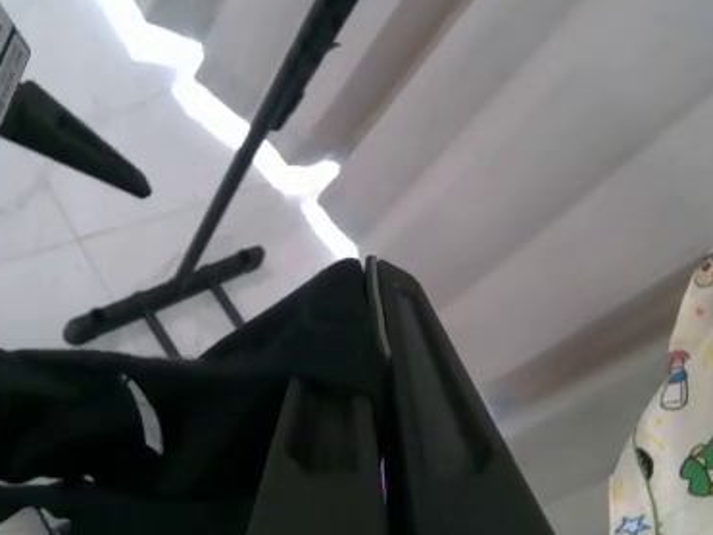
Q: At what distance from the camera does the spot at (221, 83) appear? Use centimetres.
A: 138 centimetres
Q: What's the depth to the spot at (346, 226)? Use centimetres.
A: 132 centimetres
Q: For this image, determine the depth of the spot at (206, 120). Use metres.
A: 1.31 metres
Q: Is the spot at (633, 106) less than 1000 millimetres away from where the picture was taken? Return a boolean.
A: true
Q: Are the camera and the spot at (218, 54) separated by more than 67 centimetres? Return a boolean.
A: true
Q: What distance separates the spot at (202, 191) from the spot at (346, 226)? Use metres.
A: 0.31 metres
